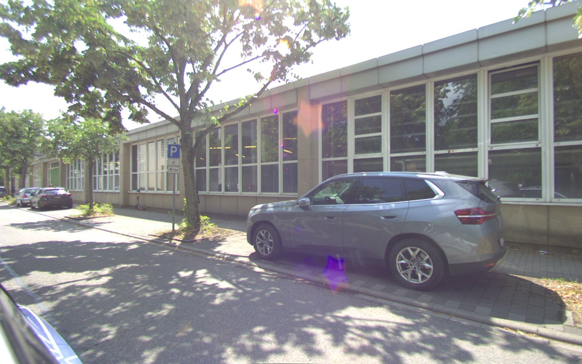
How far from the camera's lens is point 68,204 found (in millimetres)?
20330

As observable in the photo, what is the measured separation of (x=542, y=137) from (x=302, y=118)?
7.51m

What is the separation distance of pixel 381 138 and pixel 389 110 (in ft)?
3.02

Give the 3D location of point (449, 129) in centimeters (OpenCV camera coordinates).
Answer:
(433, -134, 803)

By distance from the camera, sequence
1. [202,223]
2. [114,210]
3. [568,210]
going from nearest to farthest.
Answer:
1. [568,210]
2. [202,223]
3. [114,210]

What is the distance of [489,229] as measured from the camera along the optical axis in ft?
12.4

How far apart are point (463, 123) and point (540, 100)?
1.54m

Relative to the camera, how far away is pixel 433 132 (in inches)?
309

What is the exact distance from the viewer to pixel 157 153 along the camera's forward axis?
1792 cm

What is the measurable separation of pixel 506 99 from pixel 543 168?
1.76 meters

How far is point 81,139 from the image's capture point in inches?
549

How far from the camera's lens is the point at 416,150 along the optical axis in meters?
8.21

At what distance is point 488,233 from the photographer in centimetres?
375

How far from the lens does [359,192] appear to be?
4889 mm

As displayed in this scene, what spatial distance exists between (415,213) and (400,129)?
5.15 meters

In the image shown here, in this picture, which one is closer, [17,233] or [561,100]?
[561,100]

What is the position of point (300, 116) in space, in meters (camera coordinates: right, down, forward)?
(0.46, -2.10, 10.13)

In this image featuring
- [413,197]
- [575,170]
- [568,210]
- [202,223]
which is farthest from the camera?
[202,223]

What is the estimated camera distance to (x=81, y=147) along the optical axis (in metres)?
14.0

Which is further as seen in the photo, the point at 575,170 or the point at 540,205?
the point at 575,170

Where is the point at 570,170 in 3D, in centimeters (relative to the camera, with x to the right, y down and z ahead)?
(658, -23, 699)

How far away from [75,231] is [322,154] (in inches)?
363

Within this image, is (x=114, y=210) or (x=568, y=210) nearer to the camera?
(x=568, y=210)
